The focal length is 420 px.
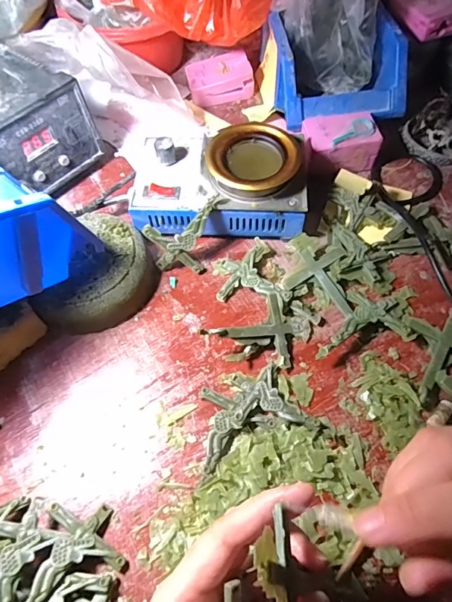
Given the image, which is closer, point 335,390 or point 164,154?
point 335,390

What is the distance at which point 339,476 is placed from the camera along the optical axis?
28.3 cm

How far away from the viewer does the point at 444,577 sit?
0.502 feet

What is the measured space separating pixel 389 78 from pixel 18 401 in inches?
17.67

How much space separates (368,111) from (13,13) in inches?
14.07

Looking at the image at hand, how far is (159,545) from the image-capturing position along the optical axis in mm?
266

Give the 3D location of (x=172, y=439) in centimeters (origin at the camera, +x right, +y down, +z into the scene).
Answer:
(-3.8, 9.9, 29.9)

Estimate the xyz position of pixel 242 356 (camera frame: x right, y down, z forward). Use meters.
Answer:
(0.012, 0.042, 0.319)

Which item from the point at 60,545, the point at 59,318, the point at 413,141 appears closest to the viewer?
the point at 60,545

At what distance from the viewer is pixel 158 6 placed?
419 millimetres

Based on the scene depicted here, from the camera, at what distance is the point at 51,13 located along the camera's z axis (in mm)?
452

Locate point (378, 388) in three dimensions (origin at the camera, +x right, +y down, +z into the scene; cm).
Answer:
(11.2, 6.4, 31.0)

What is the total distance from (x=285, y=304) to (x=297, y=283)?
0.02 metres

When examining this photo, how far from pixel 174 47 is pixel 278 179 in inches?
10.44

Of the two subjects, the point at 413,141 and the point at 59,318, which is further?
the point at 413,141

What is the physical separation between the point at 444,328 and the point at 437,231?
0.10 meters

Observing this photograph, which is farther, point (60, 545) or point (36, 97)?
point (36, 97)

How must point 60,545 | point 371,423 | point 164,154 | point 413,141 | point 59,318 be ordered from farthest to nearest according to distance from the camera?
point 413,141 → point 164,154 → point 59,318 → point 371,423 → point 60,545

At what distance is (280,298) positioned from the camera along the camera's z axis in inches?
13.27

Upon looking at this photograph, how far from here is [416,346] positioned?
330mm

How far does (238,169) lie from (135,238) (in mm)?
107

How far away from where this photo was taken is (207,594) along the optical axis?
0.645ft

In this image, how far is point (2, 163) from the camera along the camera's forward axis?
0.35 m
